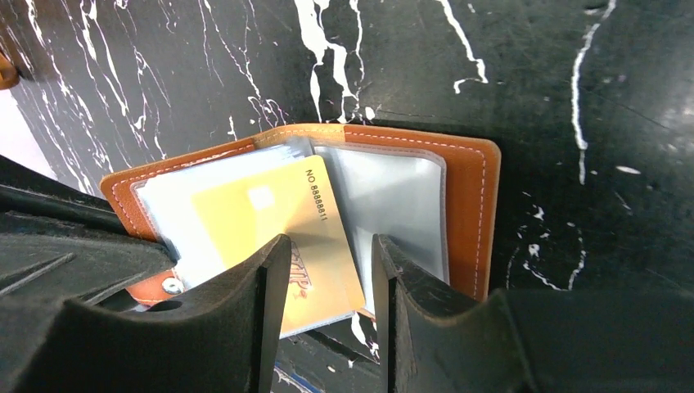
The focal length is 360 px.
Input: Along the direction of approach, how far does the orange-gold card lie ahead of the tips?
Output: 0.009 metres
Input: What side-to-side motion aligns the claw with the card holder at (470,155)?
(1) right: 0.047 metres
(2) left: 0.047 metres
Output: (1) right: 0.047 metres
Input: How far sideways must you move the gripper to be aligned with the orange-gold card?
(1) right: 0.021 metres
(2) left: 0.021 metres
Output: (2) left: 0.021 metres
